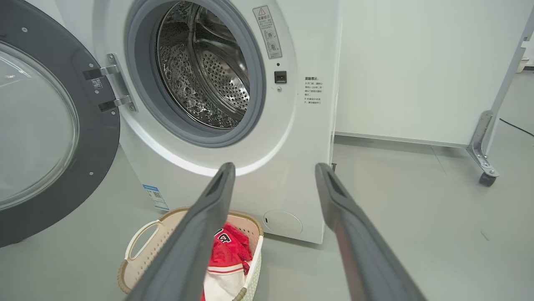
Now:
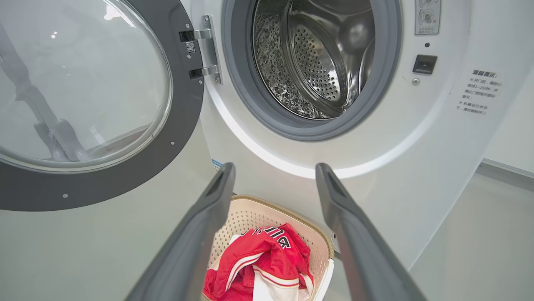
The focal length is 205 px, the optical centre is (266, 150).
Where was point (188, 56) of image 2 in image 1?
[96, 91]
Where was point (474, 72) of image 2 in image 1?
[306, 78]
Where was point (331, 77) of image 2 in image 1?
[242, 92]
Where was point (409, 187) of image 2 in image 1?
[298, 164]
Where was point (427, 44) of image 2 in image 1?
[278, 64]
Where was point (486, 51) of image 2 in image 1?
[308, 65]
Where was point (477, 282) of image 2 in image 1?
[377, 226]
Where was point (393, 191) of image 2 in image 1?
[290, 169]
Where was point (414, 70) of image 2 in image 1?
[276, 82]
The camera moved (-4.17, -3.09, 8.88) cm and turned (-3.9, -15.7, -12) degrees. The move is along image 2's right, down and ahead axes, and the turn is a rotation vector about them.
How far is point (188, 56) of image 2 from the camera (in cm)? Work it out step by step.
In image 1: (96, 91)
Lens distortion: small
Without the rotation = (96, 91) rotated by (3.9, 15.7, 12) degrees = (186, 61)
Parallax in y = 61 − 56 = 5 px, too small to triangulate
Depth ≈ 40.9 cm
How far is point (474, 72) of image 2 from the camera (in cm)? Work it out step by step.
In image 1: (306, 78)
Lens distortion: too large to triangulate
Depth ≈ 20.2 cm
